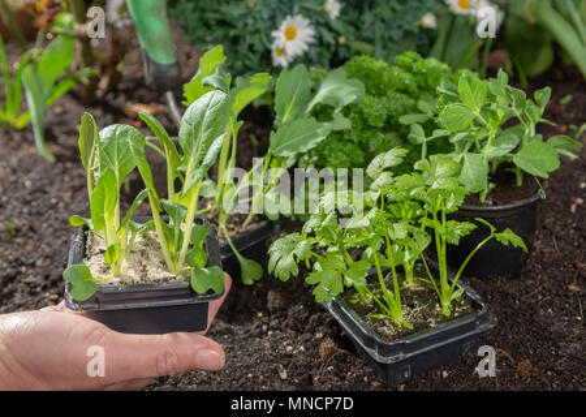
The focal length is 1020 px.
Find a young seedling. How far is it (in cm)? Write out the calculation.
Location: (386, 236)
Endpoints: (276, 275), (511, 231)
Apparent size = sqrt((511 - 276)**2 + (275 - 231)**2) = 239 px
True size ~ 16.5 cm
Distance from the camera = focal length * true size / apparent size = 1020 * 16.5 / 239 = 70.4 cm
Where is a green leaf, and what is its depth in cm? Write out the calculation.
Location: (203, 134)
Endpoints: (184, 194), (216, 90)
Apparent size = sqrt((216 - 184)**2 + (194 - 90)**2) = 109 px
True size ~ 7.5 cm
Distance from the camera = focal length * true size / apparent size = 1020 * 7.5 / 109 = 70.2 cm
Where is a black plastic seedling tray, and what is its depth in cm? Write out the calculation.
Location: (416, 344)
Endpoints: (353, 344), (495, 325)
Apparent size = sqrt((495 - 353)**2 + (344 - 325)**2) = 143 px
True size ~ 10.1 cm
Distance from the camera = focal length * true size / apparent size = 1020 * 10.1 / 143 = 72.0 cm
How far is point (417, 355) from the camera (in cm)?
71.6
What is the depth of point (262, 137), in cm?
105.9
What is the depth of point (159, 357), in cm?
69.9
